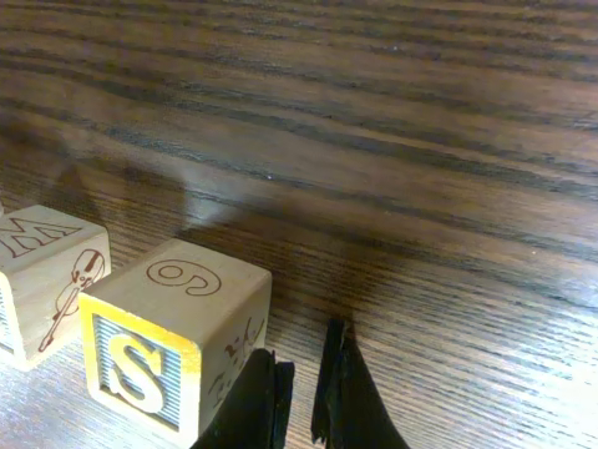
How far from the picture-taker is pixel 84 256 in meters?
0.11

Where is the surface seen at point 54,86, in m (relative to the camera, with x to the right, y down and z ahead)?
(-0.065, -0.037, 0.104)

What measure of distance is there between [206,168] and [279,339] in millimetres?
47

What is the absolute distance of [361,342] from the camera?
0.310ft

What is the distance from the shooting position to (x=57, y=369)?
0.494ft

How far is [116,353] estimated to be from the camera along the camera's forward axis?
0.08 m

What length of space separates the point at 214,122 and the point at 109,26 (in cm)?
3.5

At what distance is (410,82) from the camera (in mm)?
72

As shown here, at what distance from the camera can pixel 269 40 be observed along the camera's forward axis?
79 mm

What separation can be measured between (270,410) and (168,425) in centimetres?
2.9

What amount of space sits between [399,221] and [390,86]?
26 millimetres

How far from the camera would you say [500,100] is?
0.07m

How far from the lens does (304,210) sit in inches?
3.49

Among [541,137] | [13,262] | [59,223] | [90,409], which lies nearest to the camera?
[541,137]

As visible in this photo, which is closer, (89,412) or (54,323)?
(54,323)

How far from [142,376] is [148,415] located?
0.01m

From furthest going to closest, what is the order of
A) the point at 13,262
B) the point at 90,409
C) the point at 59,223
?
the point at 90,409
the point at 59,223
the point at 13,262

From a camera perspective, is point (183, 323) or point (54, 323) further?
point (54, 323)

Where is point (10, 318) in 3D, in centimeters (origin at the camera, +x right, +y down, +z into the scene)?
(-6.8, 2.2, 9.2)

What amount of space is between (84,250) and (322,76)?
7.7 cm

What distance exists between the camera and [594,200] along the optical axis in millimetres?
68

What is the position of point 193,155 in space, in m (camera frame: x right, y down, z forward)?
(-0.025, -0.016, 0.095)

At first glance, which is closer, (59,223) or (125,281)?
(125,281)
